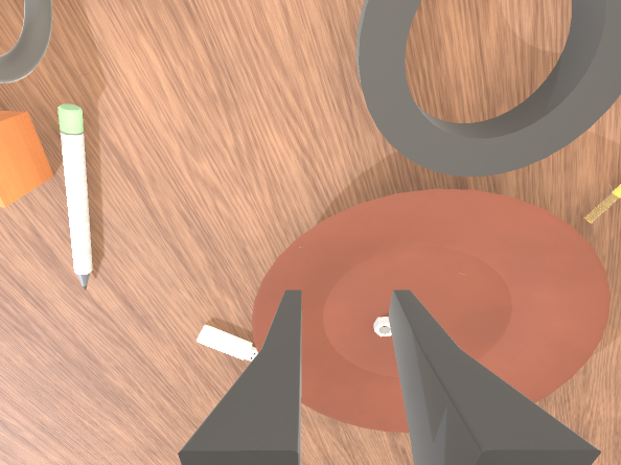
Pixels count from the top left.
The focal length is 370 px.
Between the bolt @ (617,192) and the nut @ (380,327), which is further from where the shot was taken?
The nut.

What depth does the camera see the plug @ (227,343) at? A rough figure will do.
28 cm.

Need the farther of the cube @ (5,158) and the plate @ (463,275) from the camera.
The plate.

